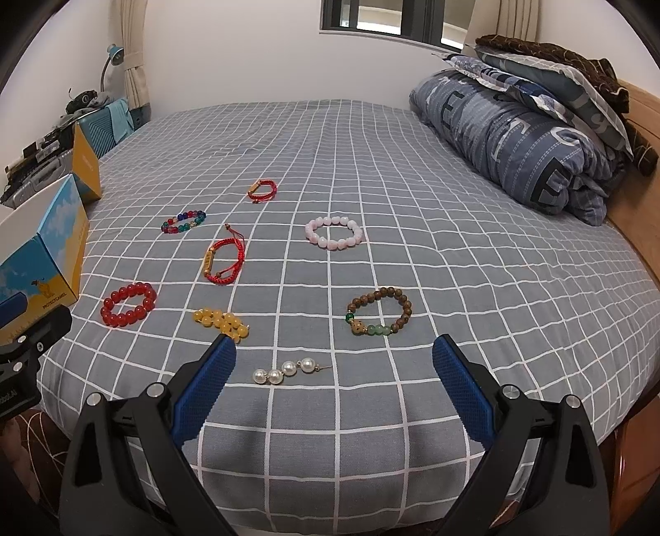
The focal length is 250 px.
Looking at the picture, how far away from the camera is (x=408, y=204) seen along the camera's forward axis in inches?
16.16

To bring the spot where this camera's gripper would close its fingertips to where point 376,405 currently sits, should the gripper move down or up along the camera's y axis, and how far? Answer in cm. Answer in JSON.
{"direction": "down", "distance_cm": 6.5}

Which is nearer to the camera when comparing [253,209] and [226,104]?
[253,209]

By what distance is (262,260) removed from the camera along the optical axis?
0.280 m

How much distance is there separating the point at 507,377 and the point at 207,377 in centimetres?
24.1

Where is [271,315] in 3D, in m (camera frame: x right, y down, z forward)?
(-0.061, 0.044, 0.228)

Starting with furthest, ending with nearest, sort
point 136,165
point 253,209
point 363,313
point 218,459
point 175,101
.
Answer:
point 175,101, point 136,165, point 253,209, point 363,313, point 218,459

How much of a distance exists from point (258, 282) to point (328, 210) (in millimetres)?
169

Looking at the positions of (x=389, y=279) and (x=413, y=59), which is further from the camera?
(x=413, y=59)

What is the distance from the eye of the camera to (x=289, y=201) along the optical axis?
15.38 inches

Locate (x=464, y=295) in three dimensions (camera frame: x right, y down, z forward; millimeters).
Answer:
(144, 31, 262)

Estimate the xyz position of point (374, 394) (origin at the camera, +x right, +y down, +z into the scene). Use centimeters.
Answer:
(2.9, 9.5, 17.4)

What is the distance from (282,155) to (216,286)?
0.467 meters

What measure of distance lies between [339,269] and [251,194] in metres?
0.229

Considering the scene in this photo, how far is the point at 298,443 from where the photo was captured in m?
0.142

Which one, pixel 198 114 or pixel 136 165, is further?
pixel 198 114

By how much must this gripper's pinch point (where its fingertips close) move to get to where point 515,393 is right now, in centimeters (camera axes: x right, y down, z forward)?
(5.8, 0.5, -6.8)

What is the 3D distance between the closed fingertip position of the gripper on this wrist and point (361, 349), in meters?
0.090

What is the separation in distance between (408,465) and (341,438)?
0.168 ft

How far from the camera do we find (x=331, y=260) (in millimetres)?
289

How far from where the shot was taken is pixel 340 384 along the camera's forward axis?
0.181 metres

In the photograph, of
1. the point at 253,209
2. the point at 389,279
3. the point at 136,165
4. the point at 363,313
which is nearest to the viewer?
the point at 363,313

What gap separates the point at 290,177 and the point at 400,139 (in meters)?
0.518

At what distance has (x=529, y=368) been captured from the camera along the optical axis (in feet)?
0.606

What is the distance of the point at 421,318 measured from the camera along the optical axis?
237 millimetres

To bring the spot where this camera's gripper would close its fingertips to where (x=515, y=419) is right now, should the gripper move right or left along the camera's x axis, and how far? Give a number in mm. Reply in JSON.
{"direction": "right", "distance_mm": 50}

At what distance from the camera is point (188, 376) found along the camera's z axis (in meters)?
0.073
